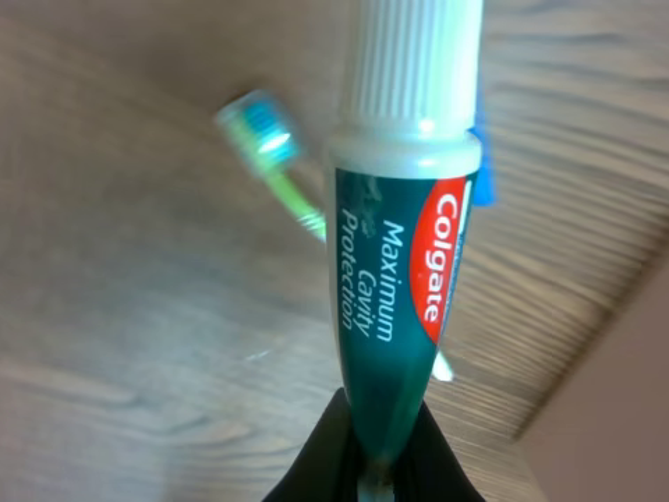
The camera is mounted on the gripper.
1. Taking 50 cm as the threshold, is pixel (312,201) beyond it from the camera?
No
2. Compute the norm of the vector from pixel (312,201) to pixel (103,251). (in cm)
10.7 cm
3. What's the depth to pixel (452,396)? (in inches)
It's 10.9 in away.
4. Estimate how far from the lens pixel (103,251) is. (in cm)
It's roughly 23.5 cm from the lens.
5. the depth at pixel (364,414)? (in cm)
6.7 cm.
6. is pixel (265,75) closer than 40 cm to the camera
Yes
